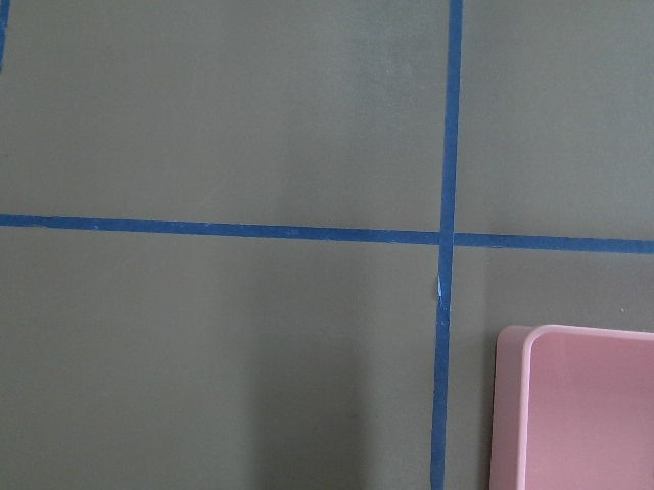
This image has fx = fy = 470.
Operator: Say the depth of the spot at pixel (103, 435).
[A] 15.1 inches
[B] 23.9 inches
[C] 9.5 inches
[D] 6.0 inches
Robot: A
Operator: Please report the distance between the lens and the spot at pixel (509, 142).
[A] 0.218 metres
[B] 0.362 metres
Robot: B
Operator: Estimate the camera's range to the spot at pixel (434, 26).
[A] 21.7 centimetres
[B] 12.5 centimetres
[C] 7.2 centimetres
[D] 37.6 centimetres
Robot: D
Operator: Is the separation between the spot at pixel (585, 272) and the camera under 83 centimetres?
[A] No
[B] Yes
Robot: B
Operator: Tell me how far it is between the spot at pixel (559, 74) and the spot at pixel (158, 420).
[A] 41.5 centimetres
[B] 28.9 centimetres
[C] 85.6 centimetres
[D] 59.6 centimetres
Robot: A
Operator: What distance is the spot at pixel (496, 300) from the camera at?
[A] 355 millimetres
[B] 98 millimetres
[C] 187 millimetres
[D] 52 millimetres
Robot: A
